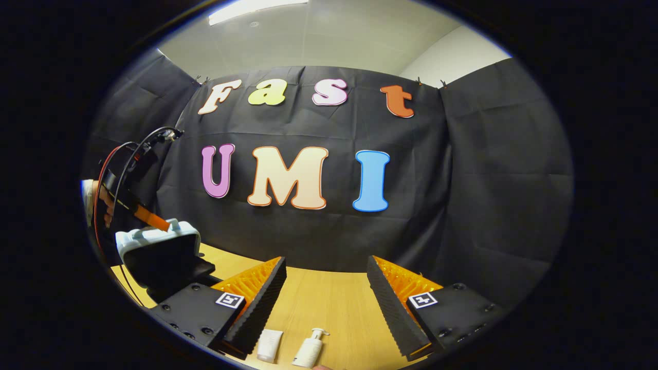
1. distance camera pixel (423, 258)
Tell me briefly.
Relative to the camera, pixel (423, 258) sits at a depth of 68.9cm.
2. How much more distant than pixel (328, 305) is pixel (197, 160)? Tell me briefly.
Relative to the camera, pixel (197, 160) is deeper than pixel (328, 305) by 27.6cm.
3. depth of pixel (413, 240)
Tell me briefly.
Pixel (413, 240) is at a depth of 70.0cm.
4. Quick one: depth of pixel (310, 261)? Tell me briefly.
From the lens, pixel (310, 261) is about 70.5cm away.
